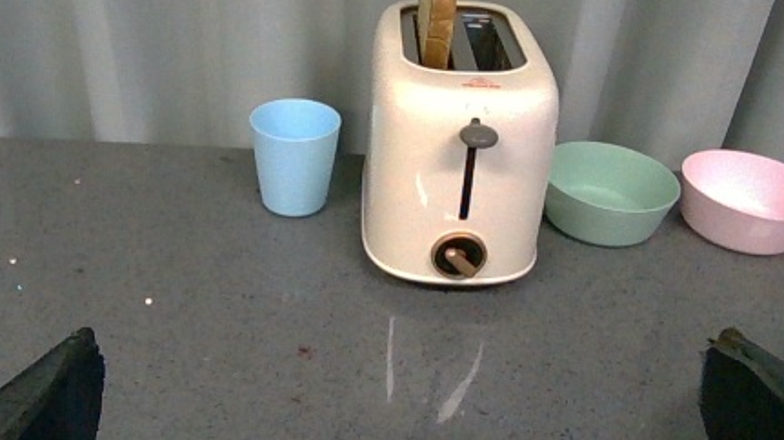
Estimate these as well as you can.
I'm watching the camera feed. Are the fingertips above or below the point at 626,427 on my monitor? Above.
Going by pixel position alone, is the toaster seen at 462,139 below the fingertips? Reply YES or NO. NO.
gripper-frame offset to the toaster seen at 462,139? Right: 7.4 cm; down: 12.8 cm; forward: 34.7 cm.
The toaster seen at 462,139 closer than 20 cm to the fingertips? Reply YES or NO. NO.
